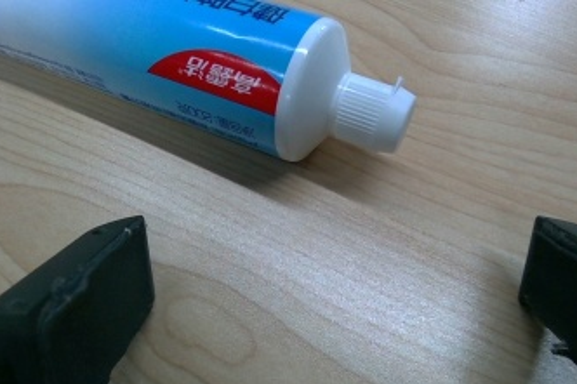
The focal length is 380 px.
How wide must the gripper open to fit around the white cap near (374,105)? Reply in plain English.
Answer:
The real-world width of the white cap near (374,105) is close to 1.8 centimeters.
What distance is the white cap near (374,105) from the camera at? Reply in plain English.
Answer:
The estimated depth of the white cap near (374,105) from the camera is 9.1 centimeters.
